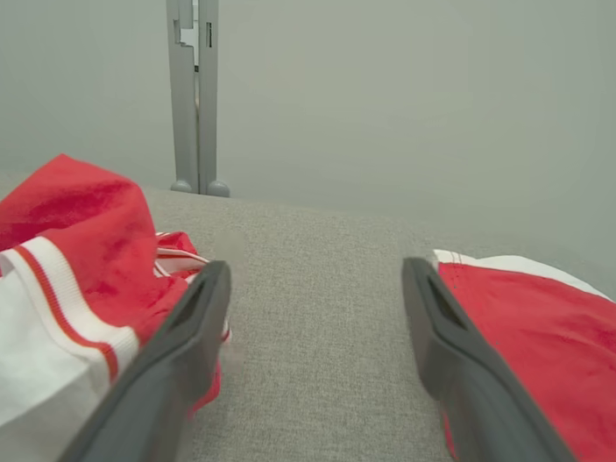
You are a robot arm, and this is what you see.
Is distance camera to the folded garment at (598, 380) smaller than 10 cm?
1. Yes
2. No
2. No
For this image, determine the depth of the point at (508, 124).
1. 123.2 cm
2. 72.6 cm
2. 72.6 cm
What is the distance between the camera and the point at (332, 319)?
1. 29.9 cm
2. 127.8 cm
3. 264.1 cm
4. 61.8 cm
1. 29.9 cm
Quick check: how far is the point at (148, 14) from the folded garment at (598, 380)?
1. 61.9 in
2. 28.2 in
2. 28.2 in
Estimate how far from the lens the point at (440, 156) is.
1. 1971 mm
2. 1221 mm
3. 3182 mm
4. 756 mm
4. 756 mm
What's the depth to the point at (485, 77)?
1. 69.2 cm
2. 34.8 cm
1. 69.2 cm
